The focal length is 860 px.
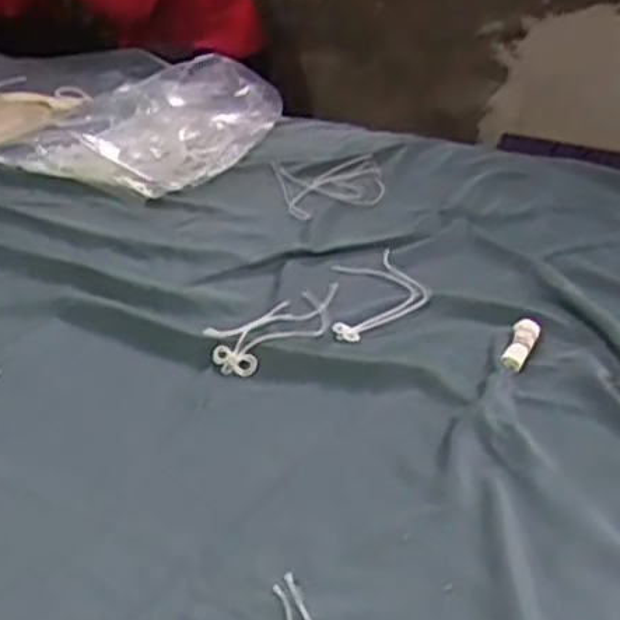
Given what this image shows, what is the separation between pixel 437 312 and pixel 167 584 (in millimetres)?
361

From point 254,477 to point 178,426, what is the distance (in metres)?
0.085

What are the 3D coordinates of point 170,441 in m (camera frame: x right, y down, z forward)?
(-0.097, 0.092, 0.600)

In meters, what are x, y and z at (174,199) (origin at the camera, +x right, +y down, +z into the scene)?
(-0.148, -0.121, 0.945)

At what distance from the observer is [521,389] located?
0.637 metres

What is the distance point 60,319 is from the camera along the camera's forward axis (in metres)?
0.737

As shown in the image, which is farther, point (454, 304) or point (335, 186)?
point (335, 186)

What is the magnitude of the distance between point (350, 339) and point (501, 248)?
0.226 metres

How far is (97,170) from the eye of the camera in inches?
40.22

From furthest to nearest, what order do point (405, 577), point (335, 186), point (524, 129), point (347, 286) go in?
point (524, 129) → point (335, 186) → point (347, 286) → point (405, 577)

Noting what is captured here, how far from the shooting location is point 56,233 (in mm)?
893

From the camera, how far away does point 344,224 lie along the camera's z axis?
3.059ft

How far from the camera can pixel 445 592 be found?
1.534 feet

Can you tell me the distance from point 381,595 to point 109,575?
0.154m

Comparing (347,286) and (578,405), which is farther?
(347,286)

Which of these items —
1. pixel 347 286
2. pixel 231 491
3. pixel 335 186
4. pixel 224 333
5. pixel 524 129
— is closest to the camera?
pixel 231 491

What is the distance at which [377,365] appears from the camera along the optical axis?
2.186 ft

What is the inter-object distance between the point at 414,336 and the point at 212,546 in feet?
0.921

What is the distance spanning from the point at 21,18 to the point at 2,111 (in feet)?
2.211

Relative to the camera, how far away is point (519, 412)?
0.613 m

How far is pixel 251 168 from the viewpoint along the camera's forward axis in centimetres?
101.7

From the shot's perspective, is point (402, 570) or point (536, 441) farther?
point (536, 441)

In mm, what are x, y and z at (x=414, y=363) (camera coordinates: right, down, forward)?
(81, 41, 666)
